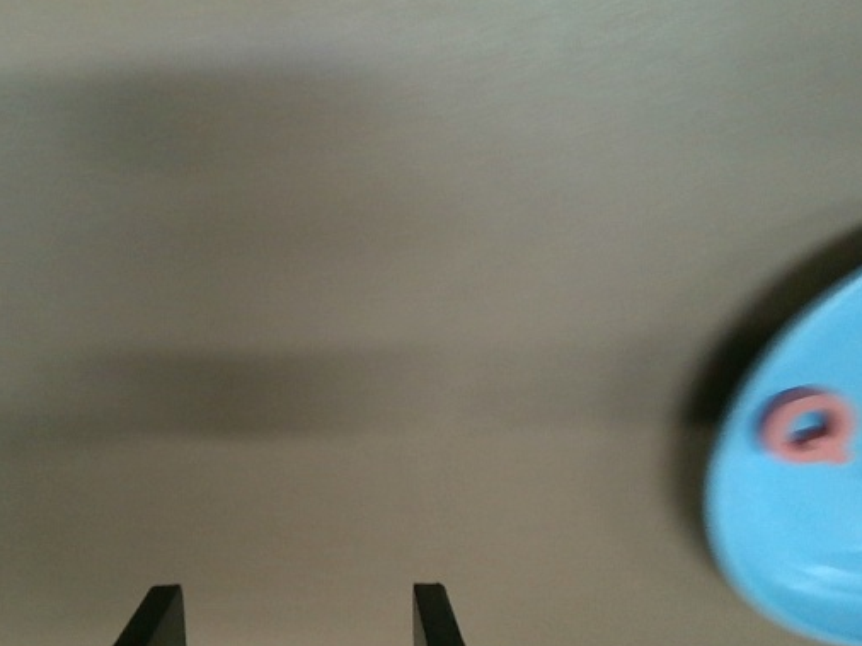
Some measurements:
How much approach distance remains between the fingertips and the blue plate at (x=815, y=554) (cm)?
12.0

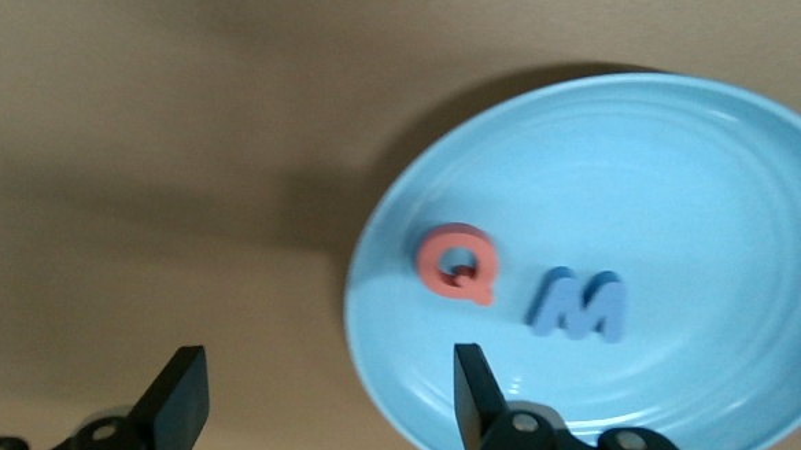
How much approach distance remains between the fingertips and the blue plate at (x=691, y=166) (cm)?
4.0

